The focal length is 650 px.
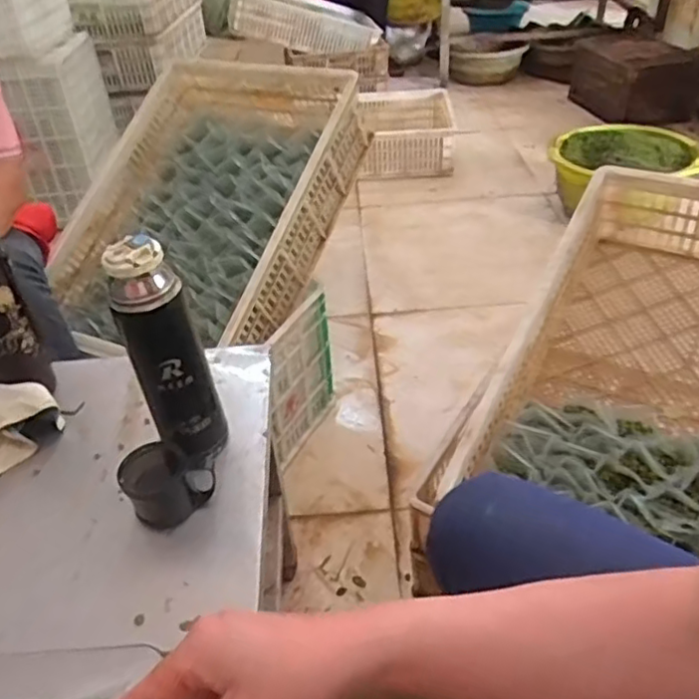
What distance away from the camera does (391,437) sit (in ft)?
4.31

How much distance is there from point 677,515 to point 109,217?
3.693 feet

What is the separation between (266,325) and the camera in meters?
1.14

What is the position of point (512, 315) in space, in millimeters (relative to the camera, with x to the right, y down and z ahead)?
(412, -87, 1636)

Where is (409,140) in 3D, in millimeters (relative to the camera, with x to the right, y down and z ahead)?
(217, -751, 2326)

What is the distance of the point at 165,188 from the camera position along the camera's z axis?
1.30 meters

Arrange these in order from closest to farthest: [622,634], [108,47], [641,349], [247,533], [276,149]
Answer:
[622,634] → [247,533] → [641,349] → [276,149] → [108,47]

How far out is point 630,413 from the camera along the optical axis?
0.93m

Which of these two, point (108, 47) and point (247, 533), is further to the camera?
point (108, 47)

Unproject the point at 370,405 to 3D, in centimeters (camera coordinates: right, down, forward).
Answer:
(4.6, 12.1, 139.0)

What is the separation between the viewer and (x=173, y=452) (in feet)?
2.03

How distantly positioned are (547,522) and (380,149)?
1.95 m

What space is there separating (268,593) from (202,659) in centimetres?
45.2

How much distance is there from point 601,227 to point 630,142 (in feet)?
3.37

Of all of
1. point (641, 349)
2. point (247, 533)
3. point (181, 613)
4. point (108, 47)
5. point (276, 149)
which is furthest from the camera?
point (108, 47)

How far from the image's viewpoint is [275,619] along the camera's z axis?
0.36 m

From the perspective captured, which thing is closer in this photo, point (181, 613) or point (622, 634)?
point (622, 634)

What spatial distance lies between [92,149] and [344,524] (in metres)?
1.53

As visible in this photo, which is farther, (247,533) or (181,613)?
(247,533)

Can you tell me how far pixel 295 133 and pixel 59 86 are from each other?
1051mm

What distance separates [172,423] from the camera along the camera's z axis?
24.49 inches

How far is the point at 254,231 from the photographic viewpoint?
115.6 cm

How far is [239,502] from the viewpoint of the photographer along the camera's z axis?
2.034 ft
